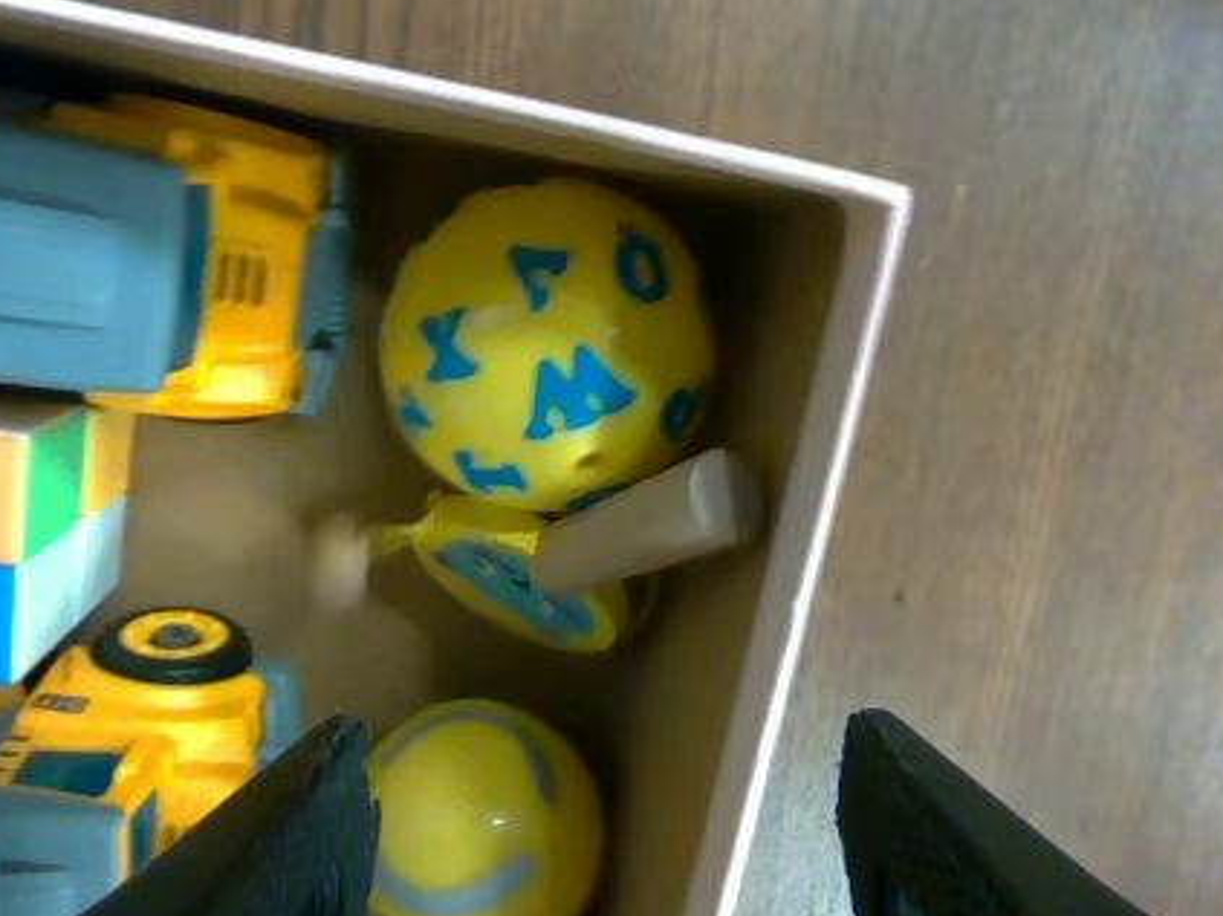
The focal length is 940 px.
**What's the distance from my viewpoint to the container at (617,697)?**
I'd say 237 mm.

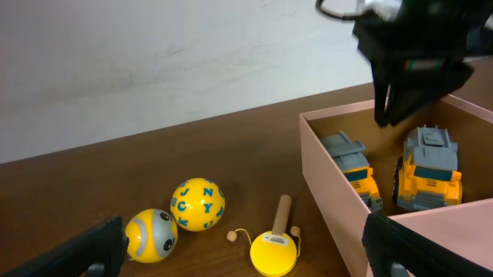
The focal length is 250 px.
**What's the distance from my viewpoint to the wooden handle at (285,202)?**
I'd say 314 mm.

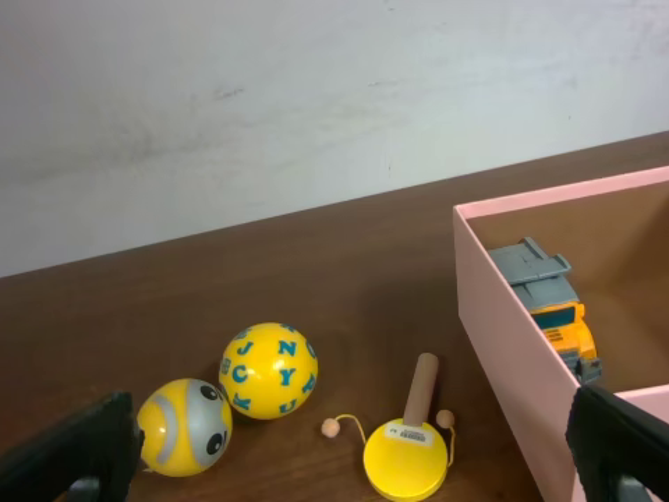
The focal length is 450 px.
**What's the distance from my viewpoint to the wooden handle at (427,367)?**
I'd say 314 mm.

